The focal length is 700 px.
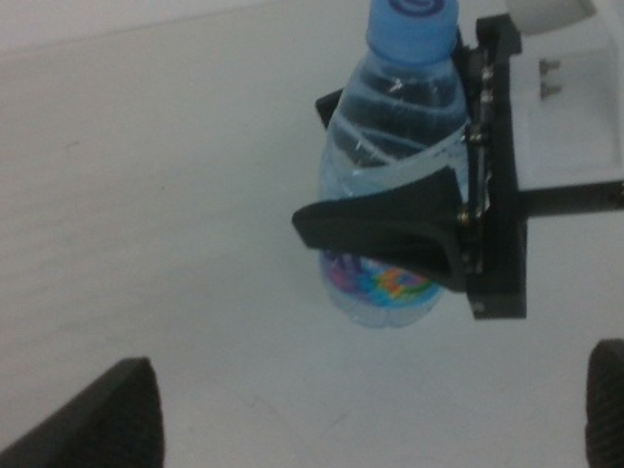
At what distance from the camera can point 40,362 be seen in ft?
1.246

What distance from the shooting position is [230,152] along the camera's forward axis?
49.3 centimetres

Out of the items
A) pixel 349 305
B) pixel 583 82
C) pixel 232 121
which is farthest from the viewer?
pixel 232 121

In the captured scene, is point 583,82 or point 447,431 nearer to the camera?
point 583,82

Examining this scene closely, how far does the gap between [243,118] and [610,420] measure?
17.28 inches

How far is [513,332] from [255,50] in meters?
0.320

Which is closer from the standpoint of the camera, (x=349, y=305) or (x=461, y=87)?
(x=461, y=87)

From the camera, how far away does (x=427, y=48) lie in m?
0.252

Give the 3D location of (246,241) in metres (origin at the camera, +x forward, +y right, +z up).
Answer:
(0.436, -0.040, -0.005)

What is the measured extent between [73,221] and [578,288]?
1.024 ft

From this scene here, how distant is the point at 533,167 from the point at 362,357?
0.173 meters

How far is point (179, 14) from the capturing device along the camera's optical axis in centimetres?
56.7

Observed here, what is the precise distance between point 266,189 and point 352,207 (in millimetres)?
204

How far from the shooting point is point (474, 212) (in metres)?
0.239

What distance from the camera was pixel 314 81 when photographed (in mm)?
548

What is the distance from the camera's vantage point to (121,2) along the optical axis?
542 mm

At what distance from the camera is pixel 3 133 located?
50.0cm

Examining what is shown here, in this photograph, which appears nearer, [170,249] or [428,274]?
[428,274]

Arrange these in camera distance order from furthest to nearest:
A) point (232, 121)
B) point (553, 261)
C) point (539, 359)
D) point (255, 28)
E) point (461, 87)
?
1. point (255, 28)
2. point (232, 121)
3. point (553, 261)
4. point (539, 359)
5. point (461, 87)

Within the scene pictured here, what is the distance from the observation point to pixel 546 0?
0.201 m

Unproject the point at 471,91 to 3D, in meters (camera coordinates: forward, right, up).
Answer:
(0.265, 0.061, 0.055)

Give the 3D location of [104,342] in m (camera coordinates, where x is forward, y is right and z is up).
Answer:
(0.388, -0.112, -0.058)

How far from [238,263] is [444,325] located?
5.02 inches
